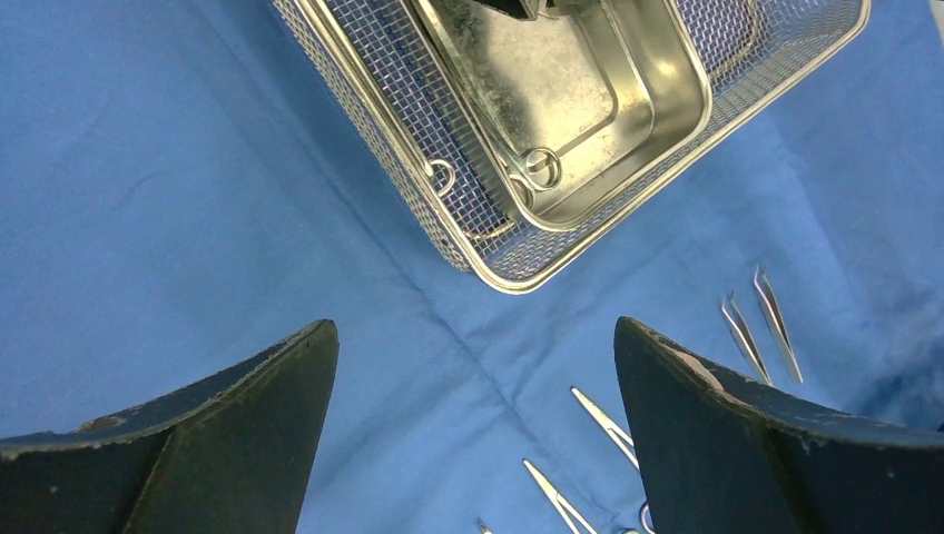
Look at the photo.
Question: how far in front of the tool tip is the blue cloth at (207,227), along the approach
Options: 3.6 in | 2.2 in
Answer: 3.6 in

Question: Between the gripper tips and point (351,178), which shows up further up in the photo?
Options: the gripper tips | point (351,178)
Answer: point (351,178)

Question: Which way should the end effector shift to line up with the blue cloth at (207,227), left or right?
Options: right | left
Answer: left

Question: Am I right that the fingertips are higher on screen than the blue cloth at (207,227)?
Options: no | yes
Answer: no

